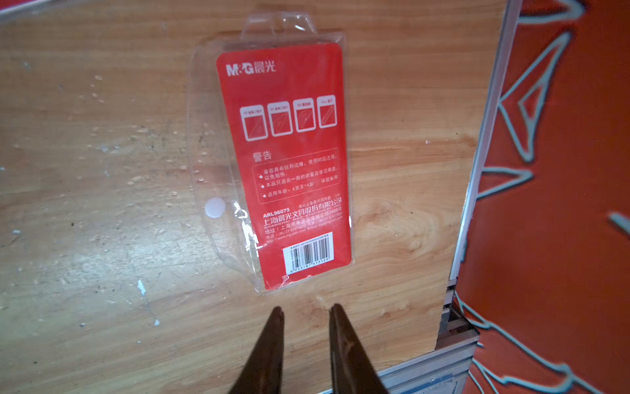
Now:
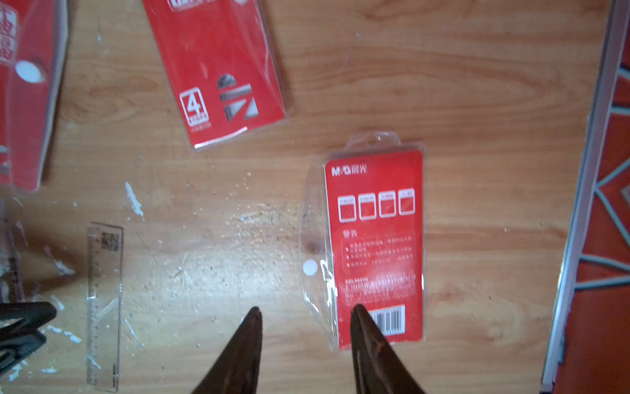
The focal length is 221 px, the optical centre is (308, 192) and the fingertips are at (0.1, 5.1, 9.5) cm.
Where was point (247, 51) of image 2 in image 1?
out of view
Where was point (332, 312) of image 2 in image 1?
[252, 253]
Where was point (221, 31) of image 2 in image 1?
out of view
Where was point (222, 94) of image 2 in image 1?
out of view
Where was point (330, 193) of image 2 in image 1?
[229, 102]
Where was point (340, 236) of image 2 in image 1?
[250, 161]
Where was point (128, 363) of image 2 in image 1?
out of view
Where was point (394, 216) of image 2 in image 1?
[314, 130]
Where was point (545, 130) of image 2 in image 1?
[466, 24]
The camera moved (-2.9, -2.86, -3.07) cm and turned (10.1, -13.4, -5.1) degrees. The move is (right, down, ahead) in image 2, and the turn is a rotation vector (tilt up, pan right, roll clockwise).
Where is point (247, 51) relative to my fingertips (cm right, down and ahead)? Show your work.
In image 1: out of view, so can't triangulate
Depth by eye ≈ 16.0 cm
Right of the camera ≈ -4.4 cm
Down from the camera ≈ -9.5 cm
Offset = (right, down, depth) - fingertips = (-4.4, -9.5, 16.0) - (0.1, 5.1, 9.5) = (-4.5, -14.6, 6.5) cm
Is that point where the fingertips would close? no
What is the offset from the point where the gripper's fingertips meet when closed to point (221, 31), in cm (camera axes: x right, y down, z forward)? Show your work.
In image 1: out of view, so can't triangulate
Depth by eye ≈ 15.7 cm
Right of the camera ≈ -6.1 cm
Down from the camera ≈ -10.7 cm
Offset = (right, down, depth) - fingertips = (-6.1, -10.7, 15.7) - (0.1, 5.1, 9.5) = (-6.2, -15.8, 6.2) cm
Is that point where the fingertips would close? no
